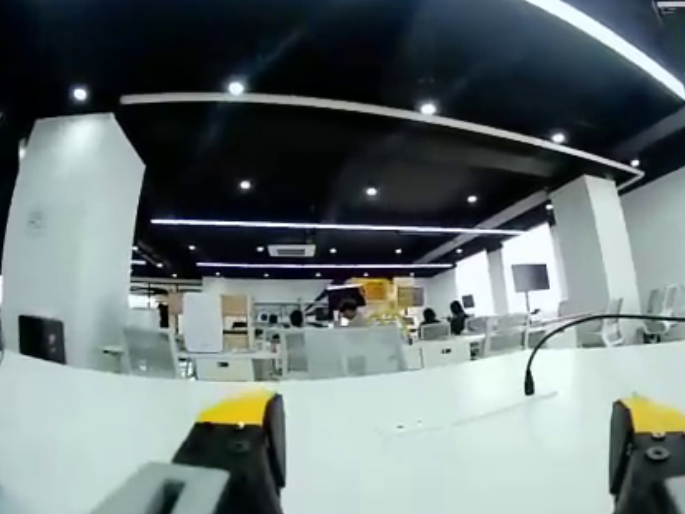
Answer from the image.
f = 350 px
The camera sees the surface at (444, 202) at a depth of 5.17 m.
The surface at (420, 478) sits 0.28 m from the camera.
The estimated distance from the surface at (649, 207) to the surface at (670, 7) is 5.10 m.
The image puts the surface at (649, 207) at a depth of 3.71 m.
The vector from the surface at (542, 28) to the surface at (444, 202) has a length of 3.38 m.
Out of the surface at (542, 28) and the surface at (670, 7), closest to the camera is the surface at (670, 7).
The depth of the surface at (674, 38) is 0.39 m.
The surface at (623, 27) lies at roughly 1.61 m from the camera.
